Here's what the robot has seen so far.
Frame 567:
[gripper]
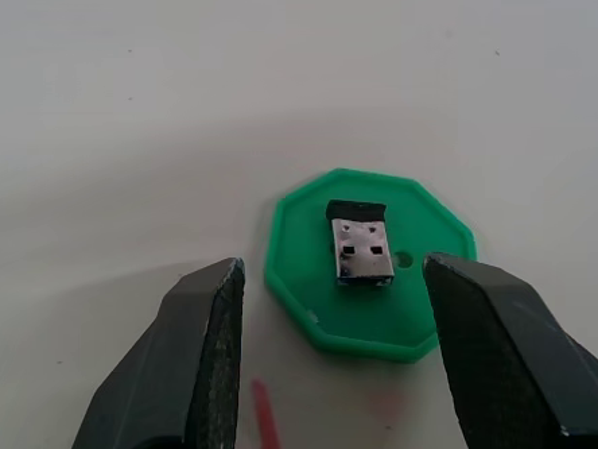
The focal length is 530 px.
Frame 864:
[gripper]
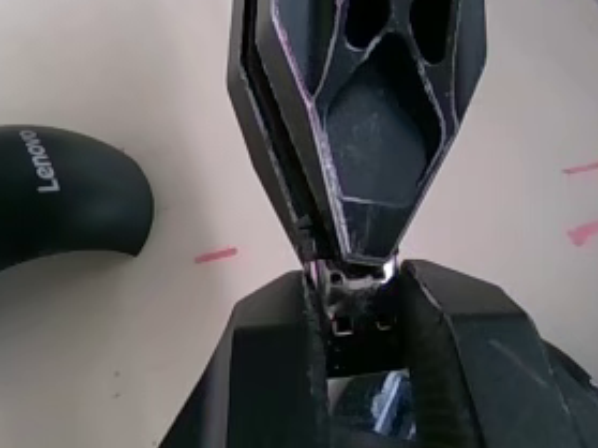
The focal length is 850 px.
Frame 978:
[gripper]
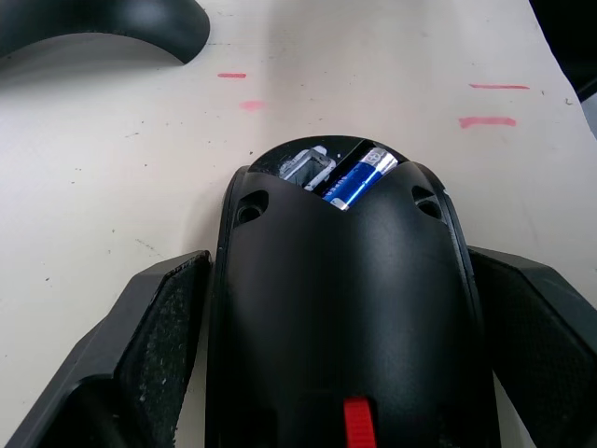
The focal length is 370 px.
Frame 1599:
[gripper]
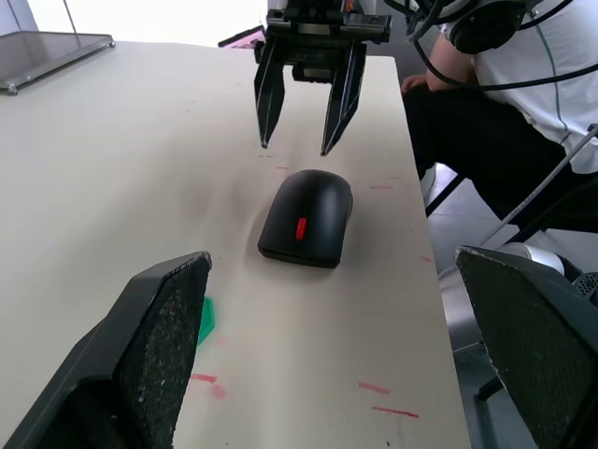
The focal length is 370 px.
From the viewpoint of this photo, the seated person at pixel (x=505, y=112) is 87.3 cm away.
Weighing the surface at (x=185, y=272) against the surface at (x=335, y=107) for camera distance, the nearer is the surface at (x=185, y=272).
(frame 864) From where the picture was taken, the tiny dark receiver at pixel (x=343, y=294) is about 9.7 cm away.
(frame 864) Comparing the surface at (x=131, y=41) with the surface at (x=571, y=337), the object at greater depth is the surface at (x=131, y=41).
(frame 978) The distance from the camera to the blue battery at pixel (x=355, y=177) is 9.9 cm.
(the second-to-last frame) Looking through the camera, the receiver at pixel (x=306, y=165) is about 10.1 cm away.
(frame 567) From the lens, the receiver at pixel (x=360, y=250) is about 11.9 cm away.
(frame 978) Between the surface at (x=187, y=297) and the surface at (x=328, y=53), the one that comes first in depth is the surface at (x=187, y=297).
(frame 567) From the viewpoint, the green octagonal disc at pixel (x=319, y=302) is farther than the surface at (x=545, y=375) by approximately 5.1 cm.
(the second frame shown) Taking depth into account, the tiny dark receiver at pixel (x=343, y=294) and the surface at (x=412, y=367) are 1.2 cm apart.
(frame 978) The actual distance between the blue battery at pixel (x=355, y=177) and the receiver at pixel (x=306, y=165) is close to 1.4 cm.
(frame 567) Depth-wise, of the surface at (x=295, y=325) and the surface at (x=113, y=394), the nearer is the surface at (x=113, y=394).
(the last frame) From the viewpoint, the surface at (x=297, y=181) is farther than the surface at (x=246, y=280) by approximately 3.9 cm.
